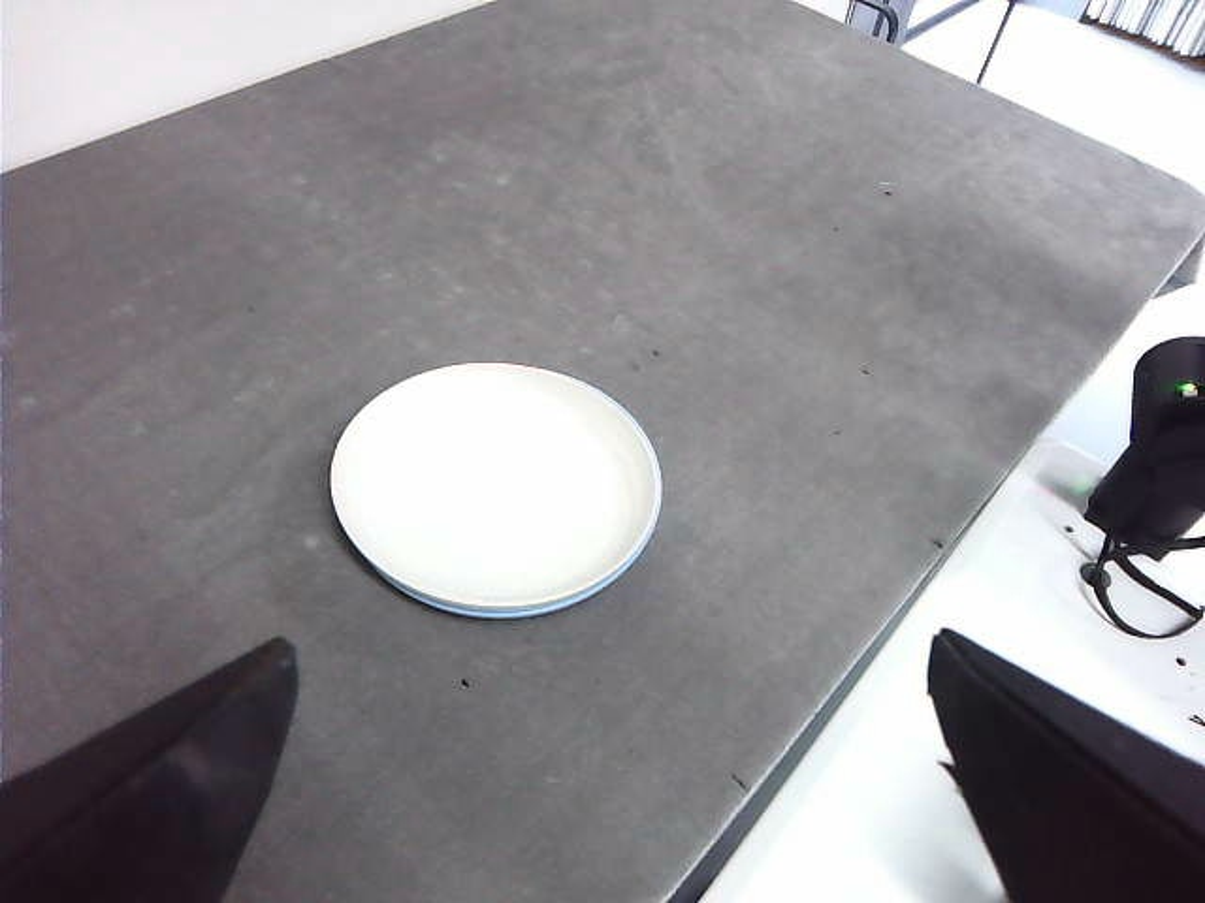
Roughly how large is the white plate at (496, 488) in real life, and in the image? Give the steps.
Real span ≈ 21.0 cm
Edge pixels: (332, 490), (659, 490)
Span in the image = 659 − 332 = 327 px
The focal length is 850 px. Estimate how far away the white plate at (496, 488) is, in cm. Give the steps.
Distance from the camera = focal length × real span ÷ span in the image = 850 × 21.0 ÷ 327 = 54.6 cm
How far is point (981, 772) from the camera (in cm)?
10.6
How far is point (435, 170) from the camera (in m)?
0.794
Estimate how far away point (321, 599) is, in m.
0.507
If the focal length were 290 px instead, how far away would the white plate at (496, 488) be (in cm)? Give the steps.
Distance from the camera = focal length × real span ÷ span in the image = 290 × 21.0 ÷ 327 = 18.6 cm
